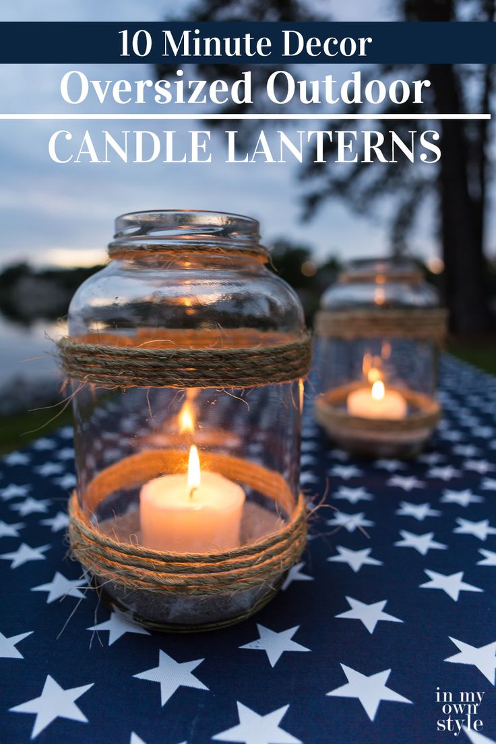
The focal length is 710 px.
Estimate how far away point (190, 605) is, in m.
0.425
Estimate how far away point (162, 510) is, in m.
0.438
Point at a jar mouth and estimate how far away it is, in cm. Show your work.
Position in the image: (186, 233)
Opposite edges: (116, 233), (259, 234)
Span in pixels = √((259 - 116)² + (234 - 233)²) = 143 px
Actual span ≈ 8.9 cm
Depth = focal length × actual span / span in pixels = 710 × 8.9 / 143 = 44.2 cm
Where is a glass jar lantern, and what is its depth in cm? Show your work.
Position in the image: (187, 422)
Opposite edges: (184, 210), (189, 627)
Span in pixels = √((189 - 184)² + (627 - 210)²) = 417 px
Actual span ≈ 26.4 cm
Depth = focal length × actual span / span in pixels = 710 × 26.4 / 417 = 44.9 cm
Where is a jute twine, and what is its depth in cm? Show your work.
Position in the image: (187, 358)
Opposite edges: (60, 360), (310, 358)
Span in pixels = √((310 - 60)² + (360 - 358)²) = 250 px
Actual span ≈ 14.8 cm
Depth = focal length × actual span / span in pixels = 710 × 14.8 / 250 = 42.0 cm
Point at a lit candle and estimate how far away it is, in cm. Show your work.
Position in the image: (191, 511)
Opposite edges: (140, 515), (242, 507)
Span in pixels = √((242 - 140)² + (515 - 507)²) = 102 px
Actual span ≈ 6.4 cm
Depth = focal length × actual span / span in pixels = 710 × 6.4 / 102 = 44.5 cm
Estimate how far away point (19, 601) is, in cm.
47.6
